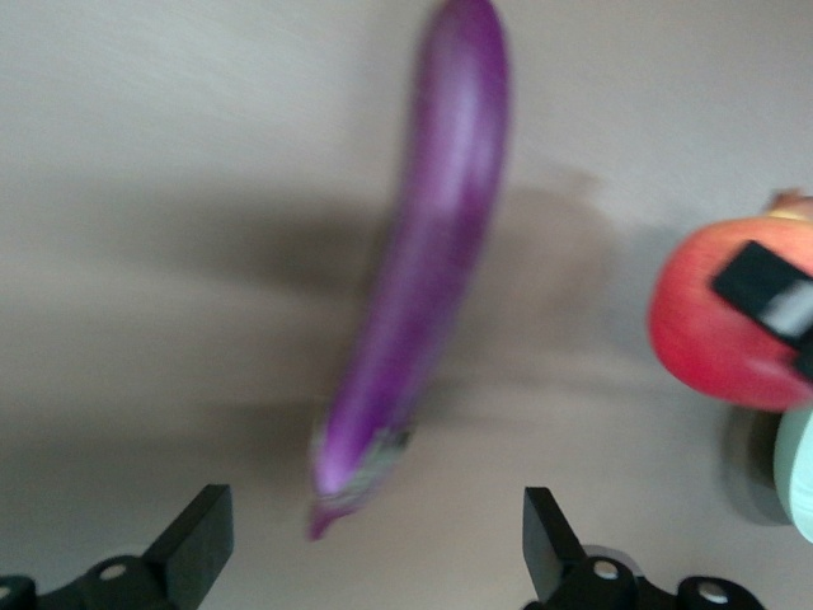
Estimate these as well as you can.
In the plane at right angles to the fingers, the tool must move to align with the purple eggplant located at (455, 151) by 1.1 in to the right and 4.7 in up.
By my estimate, the purple eggplant located at (455, 151) is 7.2 in from the camera.
